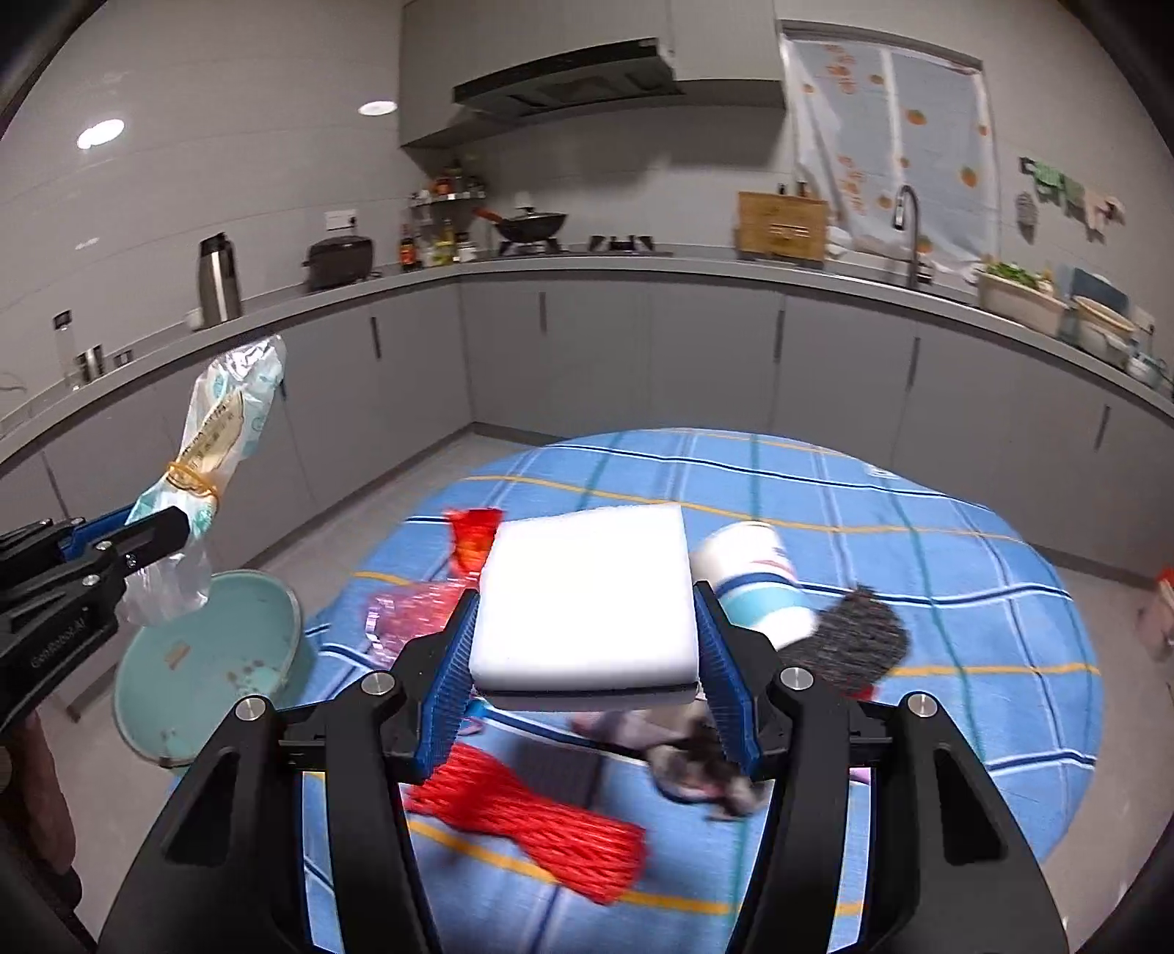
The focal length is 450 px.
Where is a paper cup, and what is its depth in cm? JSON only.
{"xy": [743, 561], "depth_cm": 25.7}
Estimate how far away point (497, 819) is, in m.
0.153
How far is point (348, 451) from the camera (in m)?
1.426
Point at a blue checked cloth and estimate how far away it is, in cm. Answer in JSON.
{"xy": [902, 538], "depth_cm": 32.7}
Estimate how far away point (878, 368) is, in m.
1.099
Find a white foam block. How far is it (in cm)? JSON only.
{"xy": [585, 614], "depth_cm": 10.5}
